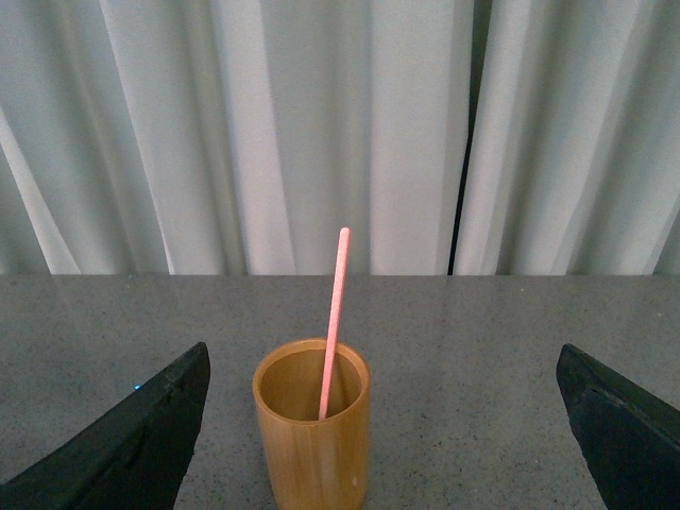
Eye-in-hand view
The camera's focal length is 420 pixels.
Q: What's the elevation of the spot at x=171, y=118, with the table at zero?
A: 0.252 m
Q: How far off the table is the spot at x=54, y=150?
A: 0.214 m
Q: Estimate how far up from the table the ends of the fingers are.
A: 0.271 m
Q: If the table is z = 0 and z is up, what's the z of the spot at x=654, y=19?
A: 0.353 m
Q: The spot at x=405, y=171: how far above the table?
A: 0.176 m
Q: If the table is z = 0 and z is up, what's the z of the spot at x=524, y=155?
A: 0.187 m
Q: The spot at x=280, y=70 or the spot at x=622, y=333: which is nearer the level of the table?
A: The spot at x=622, y=333
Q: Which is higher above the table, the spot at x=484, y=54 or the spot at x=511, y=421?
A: The spot at x=484, y=54
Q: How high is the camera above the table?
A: 0.337 m
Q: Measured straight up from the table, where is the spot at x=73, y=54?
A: 0.328 m
